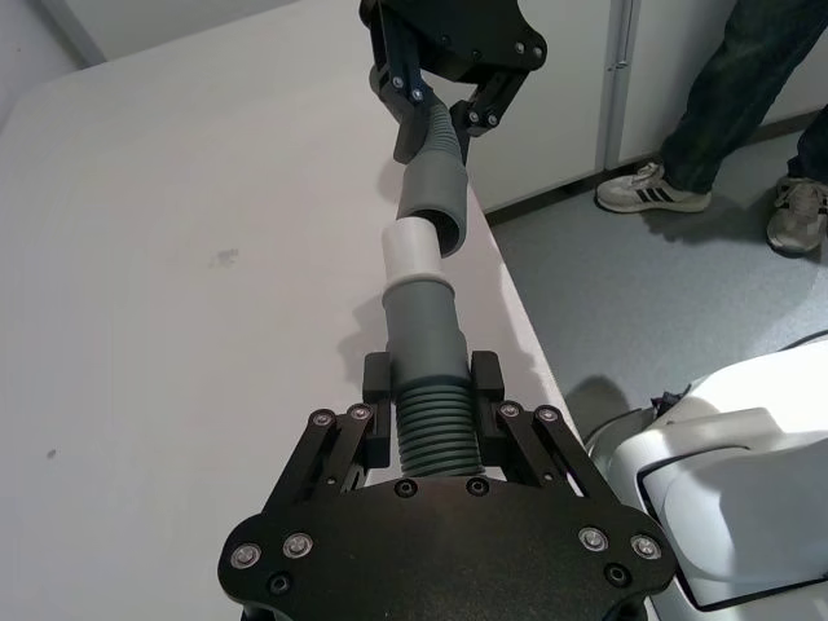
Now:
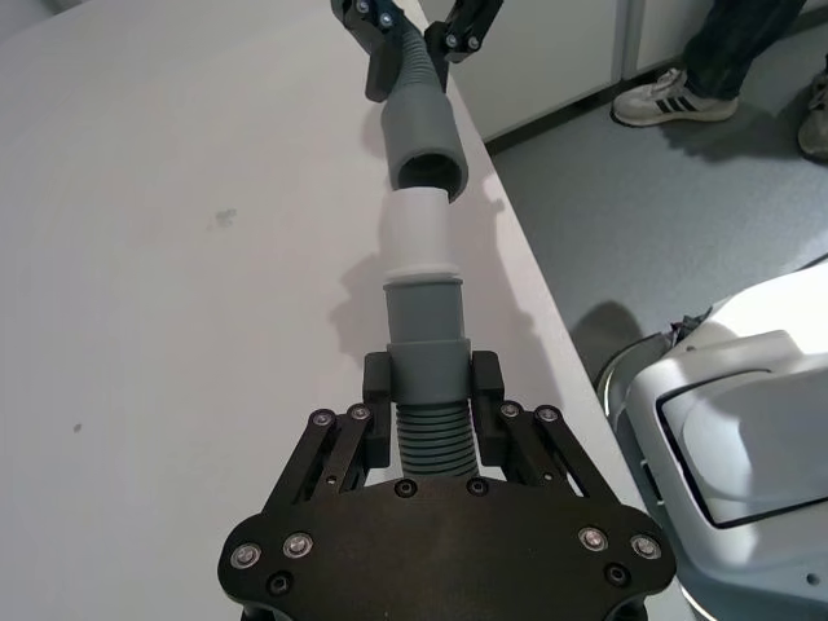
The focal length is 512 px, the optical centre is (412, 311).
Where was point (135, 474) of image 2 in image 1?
[109, 503]
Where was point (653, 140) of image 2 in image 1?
[634, 225]
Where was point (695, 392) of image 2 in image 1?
[676, 465]
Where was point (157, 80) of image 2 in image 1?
[174, 131]
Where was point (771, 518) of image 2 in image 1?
[754, 601]
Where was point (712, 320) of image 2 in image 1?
[692, 395]
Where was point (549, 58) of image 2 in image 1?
[538, 145]
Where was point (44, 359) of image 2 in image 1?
[29, 383]
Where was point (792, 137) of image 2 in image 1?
[761, 231]
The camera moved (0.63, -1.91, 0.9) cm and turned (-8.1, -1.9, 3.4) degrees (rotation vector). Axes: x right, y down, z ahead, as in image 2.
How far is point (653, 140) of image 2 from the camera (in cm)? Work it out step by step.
Same point in image 1: (634, 225)
Lens distortion: small
With the camera's turn undone = (634, 225) rotated by (8.1, 1.9, -3.4) degrees = (655, 132)
Parallax in y = 132 - 140 = -8 px, too small to triangulate
Depth ≈ 116.8 cm
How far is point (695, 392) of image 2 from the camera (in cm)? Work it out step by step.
Same point in image 1: (676, 465)
Lens distortion: small
With the camera's turn undone = (676, 465) rotated by (8.1, 1.9, -3.4) degrees = (696, 375)
Parallax in y = 375 - 392 = -17 px
Pixels from centre = 375 - 311 = 64 px
Depth = (focal length · move down - pixels from centre · move ahead) / parallax = (512 · (-1.91) - 64 · 0.9) / (-17) = (-977.92 - 57.6) / (-17) = -1035.52 / (-17) = 60.9 cm
